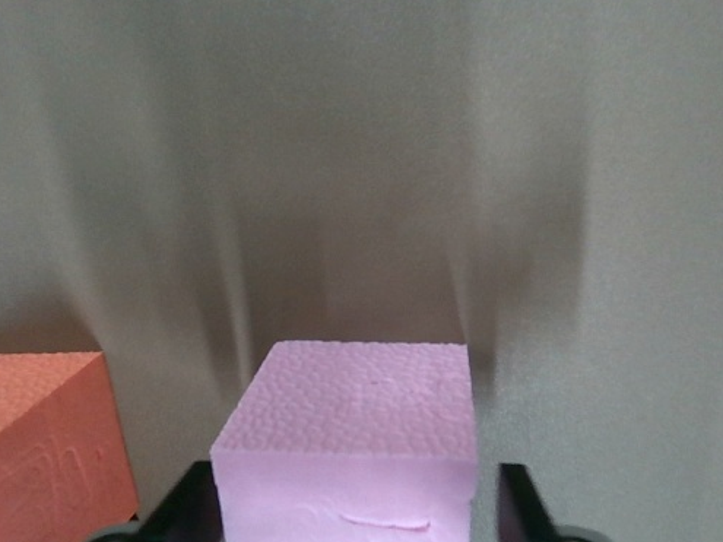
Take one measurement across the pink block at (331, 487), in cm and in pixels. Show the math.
True span ≈ 5.5 cm
Opposite edges: (218, 487), (473, 487)
Apparent span = 473 - 218 = 255 px
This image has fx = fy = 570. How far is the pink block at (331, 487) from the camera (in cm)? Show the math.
Depth = focal length * true span / apparent span = 570 * 5.5 / 255 = 12.3 cm
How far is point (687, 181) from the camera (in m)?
0.154
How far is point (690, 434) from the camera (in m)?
0.178
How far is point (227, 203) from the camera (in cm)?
16.5
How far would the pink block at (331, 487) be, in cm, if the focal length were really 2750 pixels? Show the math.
Depth = focal length * true span / apparent span = 2750 * 5.5 / 255 = 59.3 cm
